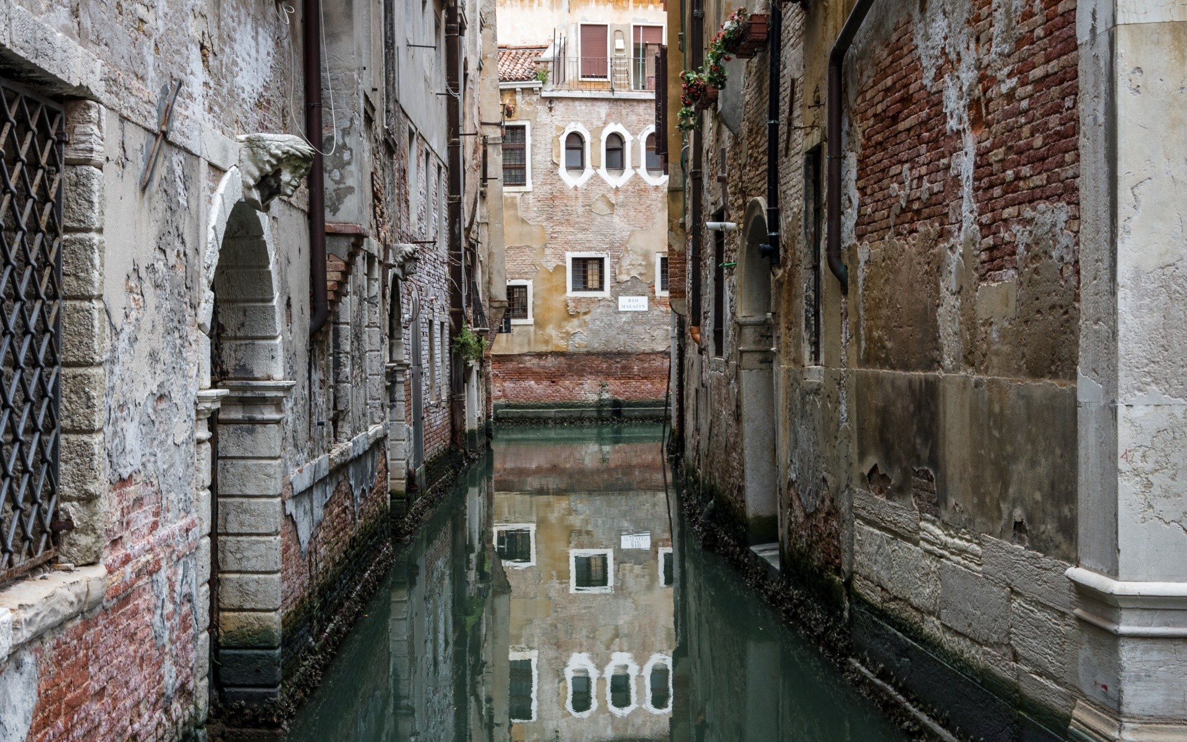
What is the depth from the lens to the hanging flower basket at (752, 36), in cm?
935.9
